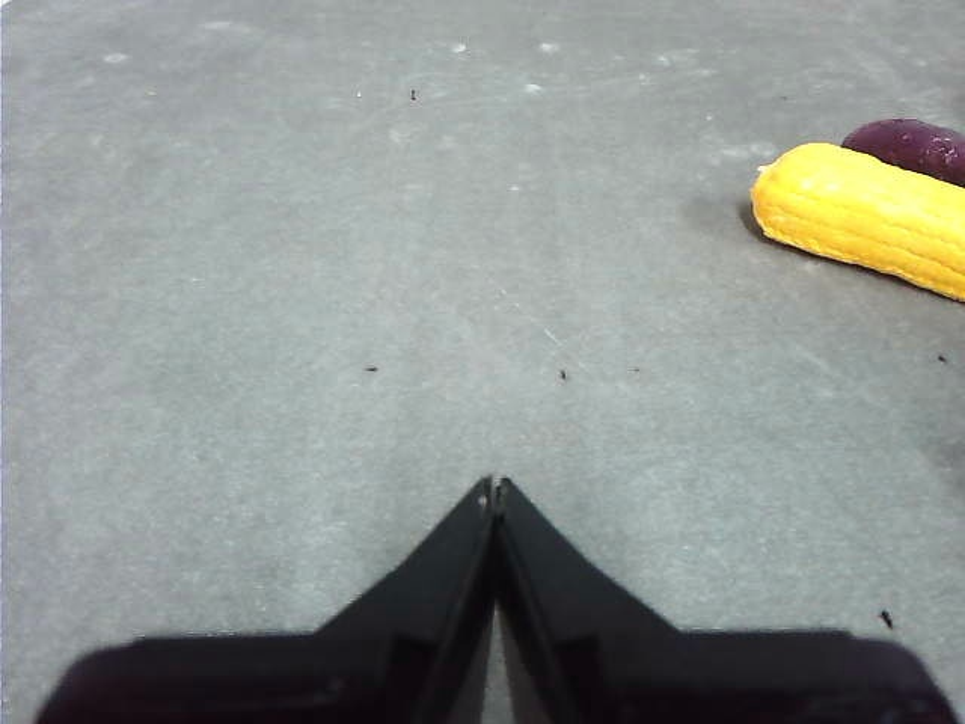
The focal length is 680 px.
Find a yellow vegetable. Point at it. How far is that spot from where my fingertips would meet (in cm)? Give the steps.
Where the fingertips would meet: at (493, 501), depth: about 13.3 cm
Yellow vegetable: at (830, 199), depth: about 28.9 cm
Forward = object depth - fingertip depth = 28.9 - 13.3 = 15.6 cm
Right of the fingertips: about 14.1 cm
Down from the fingertips: about -9.5 cm
Total distance = sqrt(forward^2 + right^2 + down^2) = sqrt(15.6^2 + 14.1^2 + (-9.5)^2) = 23.1 cm
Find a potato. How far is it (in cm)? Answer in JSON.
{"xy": [909, 144], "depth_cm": 31.8}
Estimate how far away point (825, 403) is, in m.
0.246
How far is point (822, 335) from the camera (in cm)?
27.3
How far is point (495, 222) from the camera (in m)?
0.330
